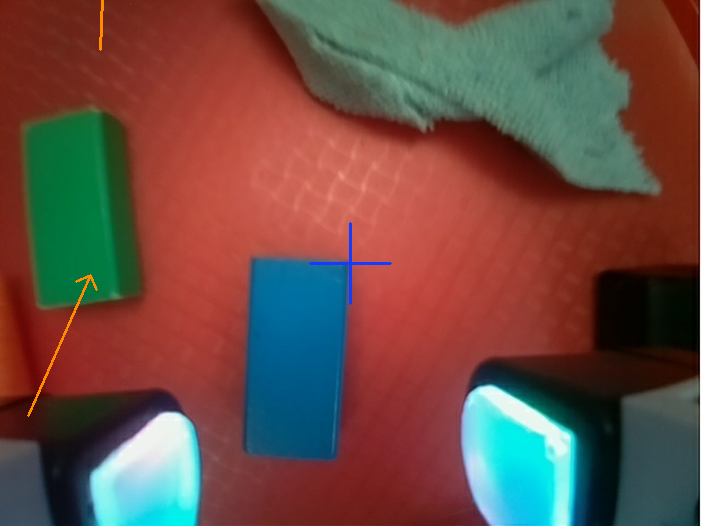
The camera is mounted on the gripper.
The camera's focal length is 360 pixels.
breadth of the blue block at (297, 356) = 2.9 centimeters
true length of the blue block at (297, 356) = 6.1 centimeters
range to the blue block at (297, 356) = 10.8 centimeters
